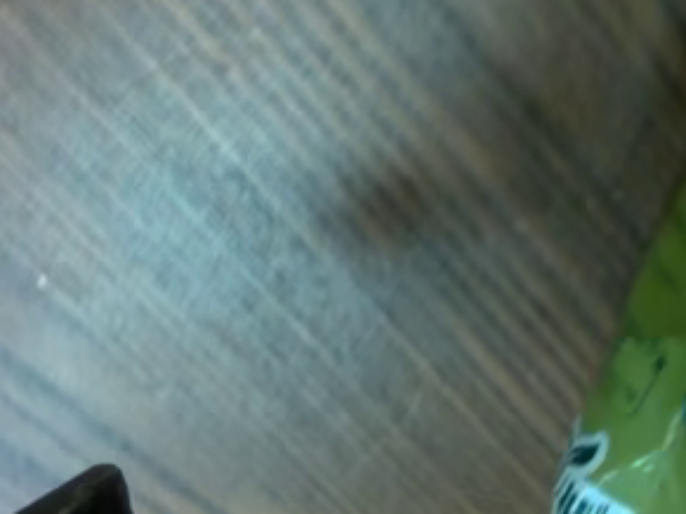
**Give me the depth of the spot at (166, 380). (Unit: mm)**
147 millimetres, roughly.

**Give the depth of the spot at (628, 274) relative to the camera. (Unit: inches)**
4.3 inches or so.

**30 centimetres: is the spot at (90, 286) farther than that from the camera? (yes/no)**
no

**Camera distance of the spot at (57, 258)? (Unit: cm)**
Maybe 14.1 centimetres.

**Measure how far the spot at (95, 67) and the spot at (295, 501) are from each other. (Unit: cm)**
Estimated: 8.7 centimetres.

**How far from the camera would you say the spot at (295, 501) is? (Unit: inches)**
Roughly 5.9 inches.

